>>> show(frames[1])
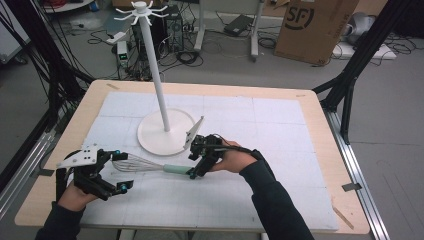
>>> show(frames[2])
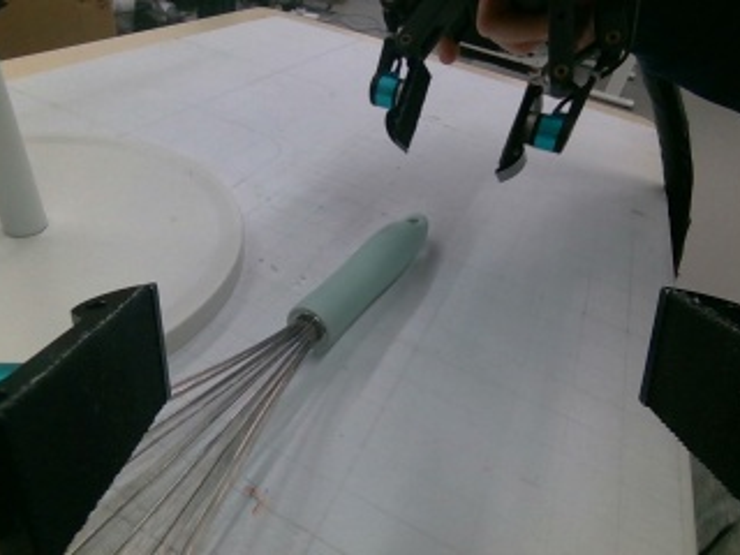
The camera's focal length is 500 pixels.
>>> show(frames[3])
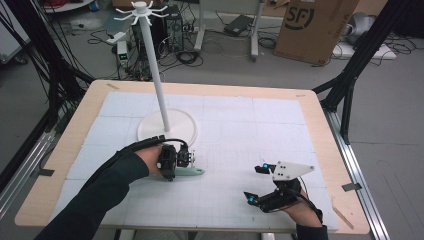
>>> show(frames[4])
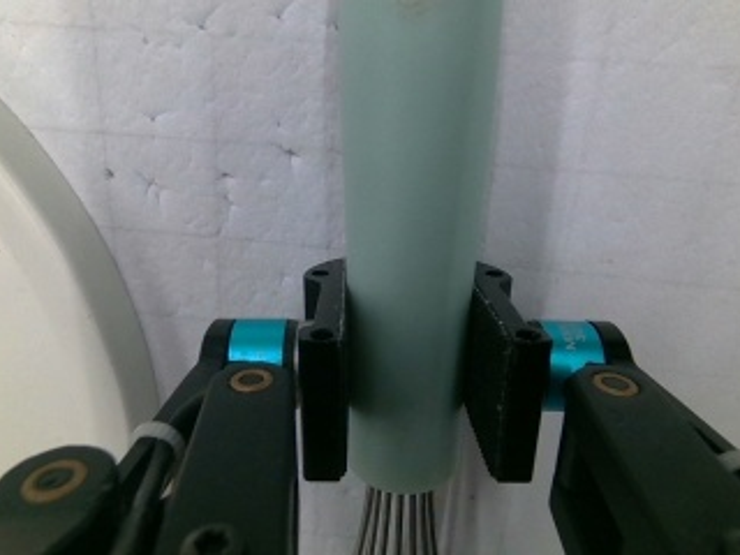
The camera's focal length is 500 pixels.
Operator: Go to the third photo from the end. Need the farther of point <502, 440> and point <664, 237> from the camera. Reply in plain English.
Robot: The more distant is point <664, 237>.
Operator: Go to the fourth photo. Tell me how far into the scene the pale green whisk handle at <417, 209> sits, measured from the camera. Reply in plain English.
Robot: Depth: 68 mm.
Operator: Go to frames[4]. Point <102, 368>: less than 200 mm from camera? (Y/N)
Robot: Y
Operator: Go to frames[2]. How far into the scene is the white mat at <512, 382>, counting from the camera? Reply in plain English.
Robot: Roughly 232 mm from the viewpoint.
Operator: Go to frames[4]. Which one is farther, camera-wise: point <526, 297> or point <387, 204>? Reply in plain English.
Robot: Point <526, 297> is farther.
